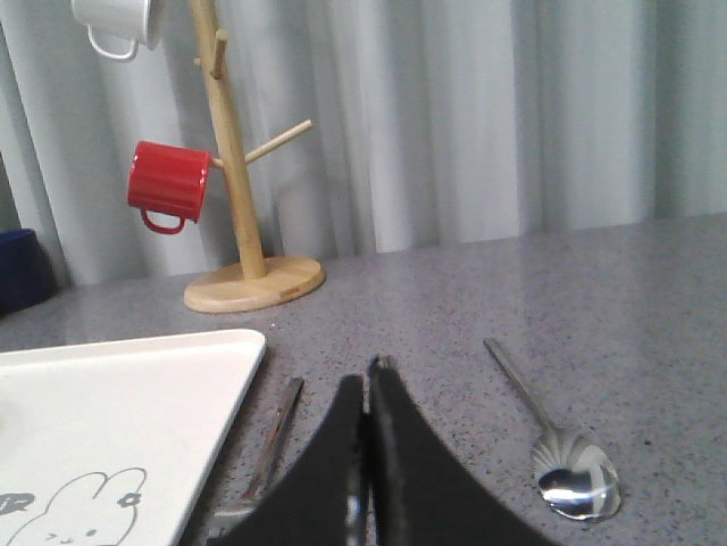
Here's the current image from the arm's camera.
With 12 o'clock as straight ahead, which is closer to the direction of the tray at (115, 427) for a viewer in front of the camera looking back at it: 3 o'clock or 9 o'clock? 3 o'clock
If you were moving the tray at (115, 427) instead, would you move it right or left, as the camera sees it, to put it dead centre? Right
